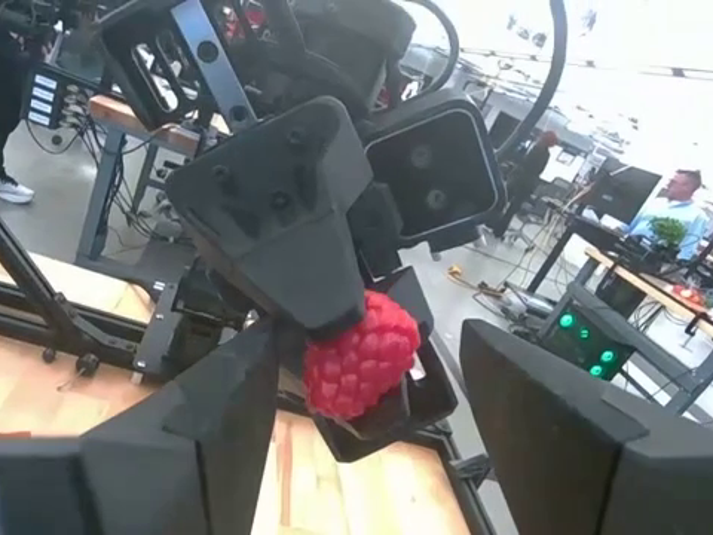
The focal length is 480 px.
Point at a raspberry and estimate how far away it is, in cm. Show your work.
Position in the image: (357, 364)
Edge pixels: (308, 406), (408, 312)
Span in pixels = √((408 − 308)² + (406 − 312)²) = 137 px
Real span ≈ 3.1 cm
Depth = focal length × real span ÷ span in pixels = 480 × 3.1 ÷ 137 = 10.9 cm
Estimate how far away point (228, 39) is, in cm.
15.6
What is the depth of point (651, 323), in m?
3.197
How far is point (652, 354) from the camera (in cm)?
286.9
